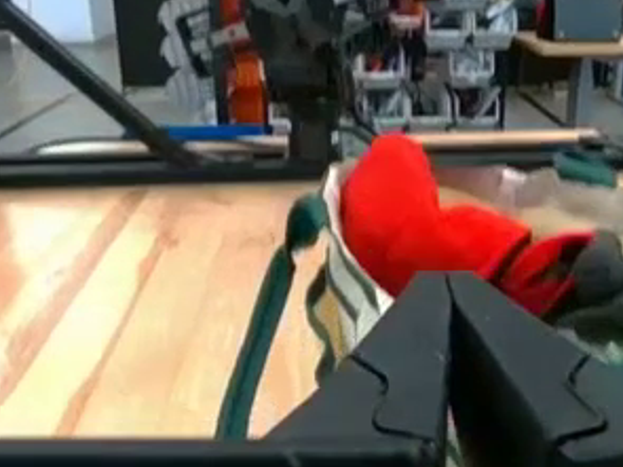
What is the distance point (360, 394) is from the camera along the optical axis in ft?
0.22

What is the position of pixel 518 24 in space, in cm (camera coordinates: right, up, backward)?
(74.7, 75.4, -234.8)

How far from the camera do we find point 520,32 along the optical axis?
7.648 ft

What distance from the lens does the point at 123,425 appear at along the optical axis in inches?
15.40

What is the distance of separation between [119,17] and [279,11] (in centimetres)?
465.6

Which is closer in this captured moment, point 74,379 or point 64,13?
point 74,379

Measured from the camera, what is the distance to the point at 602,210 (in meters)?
0.28

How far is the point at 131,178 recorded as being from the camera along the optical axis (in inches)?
29.64

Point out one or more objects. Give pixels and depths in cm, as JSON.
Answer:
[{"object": "red glove", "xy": [423, 229], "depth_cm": 26.5}]

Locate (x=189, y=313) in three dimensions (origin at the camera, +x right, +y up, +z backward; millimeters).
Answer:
(-85, -56, -498)

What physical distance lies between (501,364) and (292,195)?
64.3 cm

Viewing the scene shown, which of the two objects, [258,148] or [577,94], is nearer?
[258,148]

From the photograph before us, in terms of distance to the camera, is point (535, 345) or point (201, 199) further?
point (201, 199)

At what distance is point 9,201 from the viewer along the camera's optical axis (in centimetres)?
73.0

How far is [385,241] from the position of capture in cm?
26.5

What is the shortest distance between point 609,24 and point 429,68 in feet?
2.04

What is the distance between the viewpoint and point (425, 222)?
26.8 cm

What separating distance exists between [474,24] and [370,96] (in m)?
0.43
